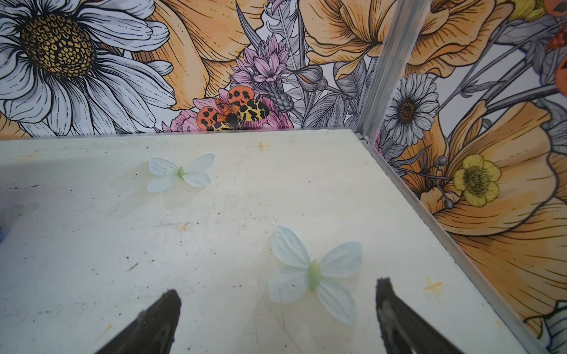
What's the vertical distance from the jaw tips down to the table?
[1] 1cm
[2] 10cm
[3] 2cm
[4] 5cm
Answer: 2
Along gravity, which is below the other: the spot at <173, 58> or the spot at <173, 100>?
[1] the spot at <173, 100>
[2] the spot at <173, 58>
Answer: 1
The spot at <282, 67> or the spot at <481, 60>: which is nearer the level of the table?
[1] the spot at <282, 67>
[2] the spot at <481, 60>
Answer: 1
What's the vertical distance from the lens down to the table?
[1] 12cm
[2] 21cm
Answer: 2
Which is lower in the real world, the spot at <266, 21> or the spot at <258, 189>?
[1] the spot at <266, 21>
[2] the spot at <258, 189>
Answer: 2
